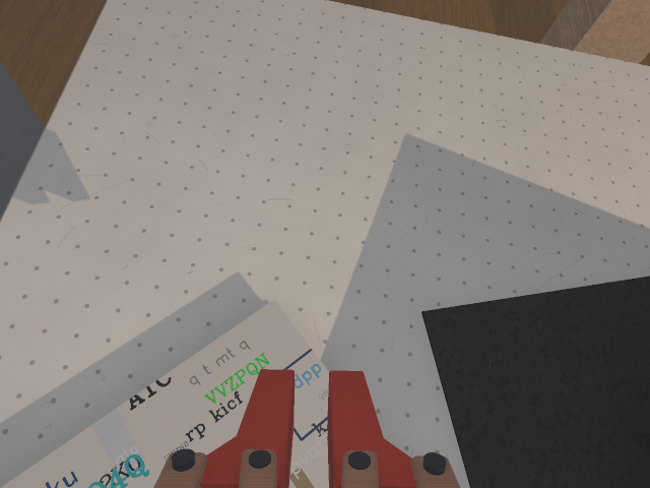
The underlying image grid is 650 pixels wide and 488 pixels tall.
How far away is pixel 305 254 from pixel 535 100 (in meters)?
0.191

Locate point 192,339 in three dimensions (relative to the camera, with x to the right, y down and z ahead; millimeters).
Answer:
(-60, 43, 206)

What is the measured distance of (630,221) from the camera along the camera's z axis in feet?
0.879

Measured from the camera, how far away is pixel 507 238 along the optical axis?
25.1cm

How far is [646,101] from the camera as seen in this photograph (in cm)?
31.3

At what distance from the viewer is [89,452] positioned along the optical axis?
0.172 metres

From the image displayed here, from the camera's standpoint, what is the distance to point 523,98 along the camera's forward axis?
0.298 m

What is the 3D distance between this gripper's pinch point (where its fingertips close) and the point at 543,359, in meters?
0.145

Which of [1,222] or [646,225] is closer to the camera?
[1,222]

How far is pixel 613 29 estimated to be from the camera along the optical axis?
3.466 ft

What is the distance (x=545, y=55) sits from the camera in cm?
31.9

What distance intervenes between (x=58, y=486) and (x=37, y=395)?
0.040 m

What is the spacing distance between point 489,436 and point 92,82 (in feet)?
0.905

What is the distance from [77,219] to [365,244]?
0.470ft

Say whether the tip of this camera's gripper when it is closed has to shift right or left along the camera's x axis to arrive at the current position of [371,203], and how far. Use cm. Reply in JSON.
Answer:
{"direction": "right", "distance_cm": 2.9}

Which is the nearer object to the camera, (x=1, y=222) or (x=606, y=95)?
(x=1, y=222)

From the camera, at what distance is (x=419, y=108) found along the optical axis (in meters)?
0.282

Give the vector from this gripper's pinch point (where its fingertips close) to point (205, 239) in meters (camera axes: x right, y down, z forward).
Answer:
(-0.056, -0.047, 0.097)

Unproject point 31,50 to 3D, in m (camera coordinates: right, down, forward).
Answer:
(-0.762, -0.503, 1.184)

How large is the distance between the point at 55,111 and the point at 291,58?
138 mm

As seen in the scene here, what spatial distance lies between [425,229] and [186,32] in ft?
0.624

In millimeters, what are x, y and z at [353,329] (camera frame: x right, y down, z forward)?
(14, 41, 218)

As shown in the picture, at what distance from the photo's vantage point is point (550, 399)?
21.5 centimetres

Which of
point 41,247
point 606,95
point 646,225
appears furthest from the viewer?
point 606,95

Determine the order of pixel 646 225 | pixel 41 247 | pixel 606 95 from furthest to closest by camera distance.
pixel 606 95 → pixel 646 225 → pixel 41 247
